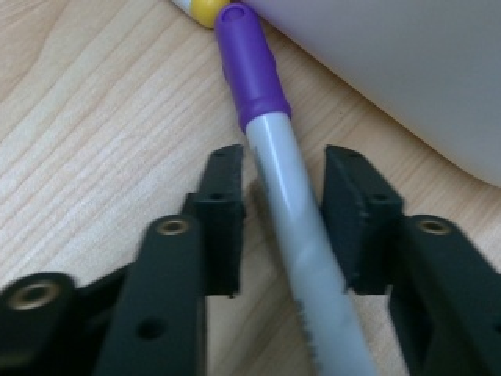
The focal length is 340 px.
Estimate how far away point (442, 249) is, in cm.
6.6
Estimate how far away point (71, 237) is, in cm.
10.8
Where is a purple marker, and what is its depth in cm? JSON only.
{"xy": [337, 343], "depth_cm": 7.9}
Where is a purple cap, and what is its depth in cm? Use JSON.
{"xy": [248, 58], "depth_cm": 10.0}
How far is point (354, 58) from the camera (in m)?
0.099
